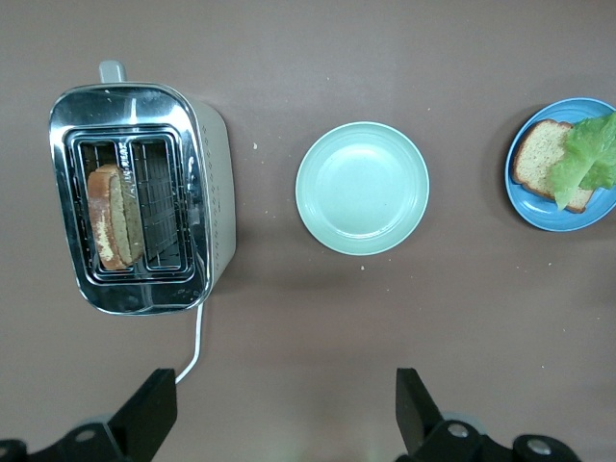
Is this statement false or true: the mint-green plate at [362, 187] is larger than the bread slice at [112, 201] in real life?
true

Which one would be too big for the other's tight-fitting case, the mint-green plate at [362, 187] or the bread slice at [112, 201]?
the mint-green plate

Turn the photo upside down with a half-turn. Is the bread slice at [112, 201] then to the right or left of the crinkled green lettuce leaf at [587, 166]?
right

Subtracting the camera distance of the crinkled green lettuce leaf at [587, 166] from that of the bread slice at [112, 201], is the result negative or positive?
negative

